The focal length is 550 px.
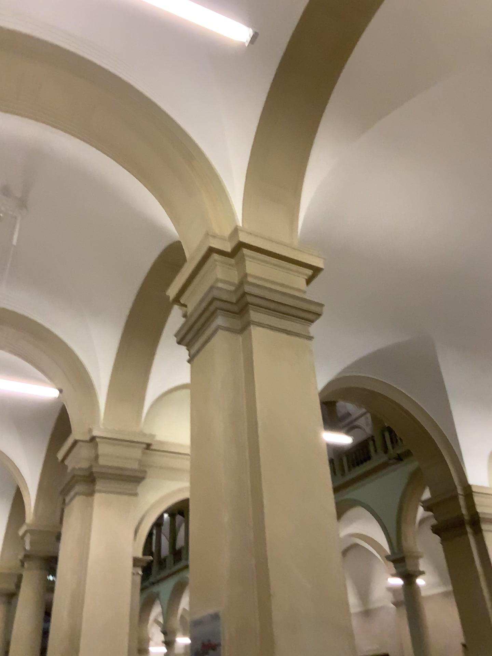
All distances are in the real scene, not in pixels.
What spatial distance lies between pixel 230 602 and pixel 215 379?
1.41 meters

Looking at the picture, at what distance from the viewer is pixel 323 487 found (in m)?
3.46

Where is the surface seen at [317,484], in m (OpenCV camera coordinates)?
(0.45, 1.00, 3.46)

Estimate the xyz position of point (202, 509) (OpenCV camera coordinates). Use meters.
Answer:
(-0.28, 1.15, 3.43)

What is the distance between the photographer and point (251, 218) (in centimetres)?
469

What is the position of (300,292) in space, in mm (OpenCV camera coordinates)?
(424, -275, 4402)

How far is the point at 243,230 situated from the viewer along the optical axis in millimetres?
4645

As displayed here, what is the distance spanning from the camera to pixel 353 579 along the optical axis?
332 centimetres

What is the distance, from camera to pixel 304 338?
13.6 feet

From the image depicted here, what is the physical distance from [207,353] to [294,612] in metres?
1.80

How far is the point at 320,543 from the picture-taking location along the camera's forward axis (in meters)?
3.27

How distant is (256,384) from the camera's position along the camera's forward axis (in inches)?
147

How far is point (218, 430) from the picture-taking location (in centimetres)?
359

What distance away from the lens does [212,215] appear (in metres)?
4.79
